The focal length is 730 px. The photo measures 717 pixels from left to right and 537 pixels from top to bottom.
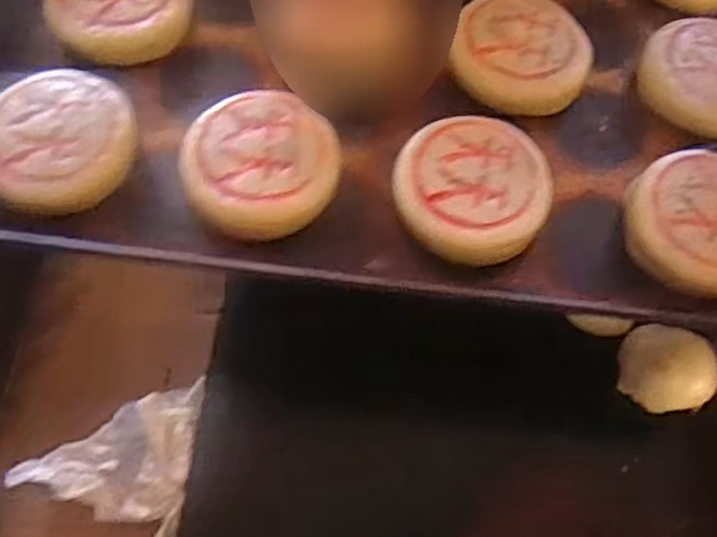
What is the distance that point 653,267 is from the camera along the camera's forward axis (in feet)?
1.439

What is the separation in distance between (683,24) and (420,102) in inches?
8.23

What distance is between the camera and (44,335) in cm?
68.6

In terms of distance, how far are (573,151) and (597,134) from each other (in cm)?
2.4

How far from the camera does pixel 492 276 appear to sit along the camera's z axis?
460mm

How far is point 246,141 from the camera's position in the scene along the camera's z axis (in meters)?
0.468

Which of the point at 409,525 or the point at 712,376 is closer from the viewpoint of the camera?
the point at 712,376

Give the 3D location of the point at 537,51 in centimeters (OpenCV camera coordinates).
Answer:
(12.8, -15.5, 49.9)

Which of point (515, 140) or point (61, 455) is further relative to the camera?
point (61, 455)

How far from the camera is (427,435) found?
36.62 inches

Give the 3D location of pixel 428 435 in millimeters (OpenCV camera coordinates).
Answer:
(90, 207, 930)

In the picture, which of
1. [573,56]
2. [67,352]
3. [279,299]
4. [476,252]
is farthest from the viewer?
[279,299]

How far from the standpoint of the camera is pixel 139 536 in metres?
0.615

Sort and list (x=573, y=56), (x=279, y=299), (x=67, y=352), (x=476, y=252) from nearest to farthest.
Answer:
(x=476, y=252) → (x=573, y=56) → (x=67, y=352) → (x=279, y=299)

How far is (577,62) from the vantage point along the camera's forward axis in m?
0.500

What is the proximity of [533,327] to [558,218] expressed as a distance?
441mm

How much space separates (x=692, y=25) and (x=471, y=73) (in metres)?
0.178

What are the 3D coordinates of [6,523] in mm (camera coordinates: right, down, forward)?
(-280, 203, 629)

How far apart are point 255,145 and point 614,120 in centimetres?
25.6

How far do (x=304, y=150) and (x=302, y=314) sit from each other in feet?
1.561

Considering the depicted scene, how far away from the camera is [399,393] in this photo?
36.94 inches

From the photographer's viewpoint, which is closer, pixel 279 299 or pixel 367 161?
pixel 367 161

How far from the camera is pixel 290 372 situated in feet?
3.016
